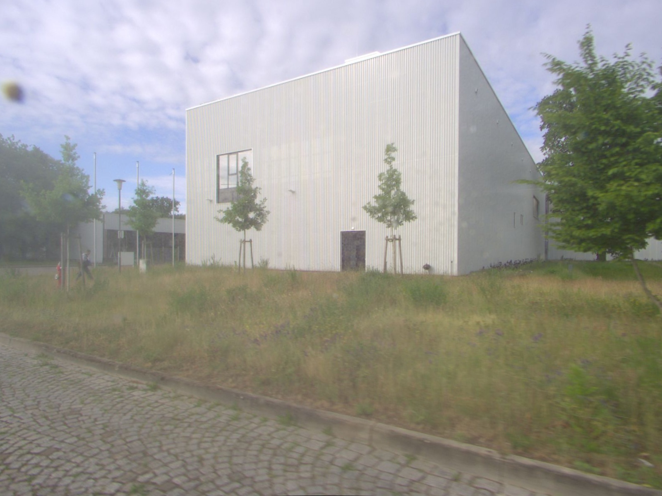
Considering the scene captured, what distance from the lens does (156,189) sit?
26929mm

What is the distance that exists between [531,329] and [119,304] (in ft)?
29.2

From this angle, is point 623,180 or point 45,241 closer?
point 623,180

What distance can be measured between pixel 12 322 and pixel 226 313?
4430 mm

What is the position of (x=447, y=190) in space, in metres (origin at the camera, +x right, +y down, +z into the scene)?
(7.15, -3.39, 25.29)

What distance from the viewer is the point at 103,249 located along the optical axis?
46.1 m

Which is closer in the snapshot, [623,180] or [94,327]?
[623,180]

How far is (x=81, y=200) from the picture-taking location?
44.5 ft

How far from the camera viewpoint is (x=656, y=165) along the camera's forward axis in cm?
623

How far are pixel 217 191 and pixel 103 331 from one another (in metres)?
30.1

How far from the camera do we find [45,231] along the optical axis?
44.1 meters

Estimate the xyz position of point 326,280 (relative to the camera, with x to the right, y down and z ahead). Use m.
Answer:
(-0.19, 1.37, 17.58)

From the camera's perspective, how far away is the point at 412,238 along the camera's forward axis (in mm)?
26426

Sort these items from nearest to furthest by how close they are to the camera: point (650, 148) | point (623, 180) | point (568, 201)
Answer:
point (650, 148) → point (623, 180) → point (568, 201)

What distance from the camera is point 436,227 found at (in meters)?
25.6

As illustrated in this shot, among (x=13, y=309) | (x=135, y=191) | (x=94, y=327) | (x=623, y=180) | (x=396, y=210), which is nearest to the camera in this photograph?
(x=623, y=180)

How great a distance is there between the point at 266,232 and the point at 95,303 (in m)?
22.4

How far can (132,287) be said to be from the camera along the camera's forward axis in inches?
600

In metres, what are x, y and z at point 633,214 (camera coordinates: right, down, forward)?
(4.25, -0.46, 5.83)

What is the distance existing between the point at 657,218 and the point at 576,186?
140 cm

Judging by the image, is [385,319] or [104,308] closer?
[385,319]

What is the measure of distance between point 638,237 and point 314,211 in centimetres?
2532

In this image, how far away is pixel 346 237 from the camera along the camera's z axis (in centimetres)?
3051
